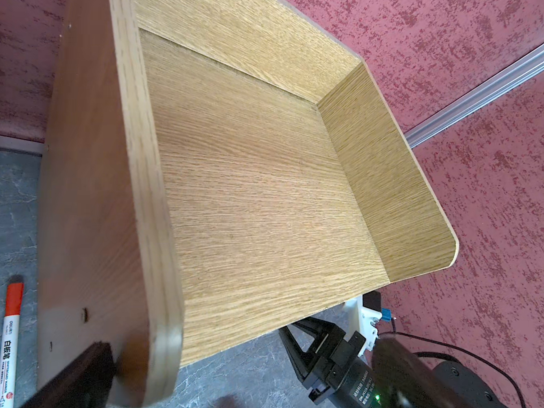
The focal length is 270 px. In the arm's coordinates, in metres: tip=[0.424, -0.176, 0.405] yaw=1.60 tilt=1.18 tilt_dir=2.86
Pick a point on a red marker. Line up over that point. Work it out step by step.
Red marker: at (6, 370)
Where the gripper would land: (162, 369)
Offset right in the picture ≈ -0.069 m
Offset up in the picture ≈ 0.016 m
Picture right, in the arm's axes = (cos(yaw), sin(yaw)) = (cos(1.60), sin(1.60)) = (-0.029, 1.000)
Picture up, in the arm's axes = (-sin(yaw), cos(yaw)) = (-1.000, -0.029)
Move = offset right × picture right + offset up × picture up = -0.069 × (-0.029, 1.000) + 0.016 × (-1.000, -0.029) = (-0.014, -0.069) m
Goal = tip + move = (0.424, -0.176) + (-0.014, -0.069) = (0.410, -0.245) m
Length of the move = √((-0.014)² + (-0.069)²) = 0.070 m
Already lined up (within 0.02 m)? 0.070 ≥ 0.02, so no
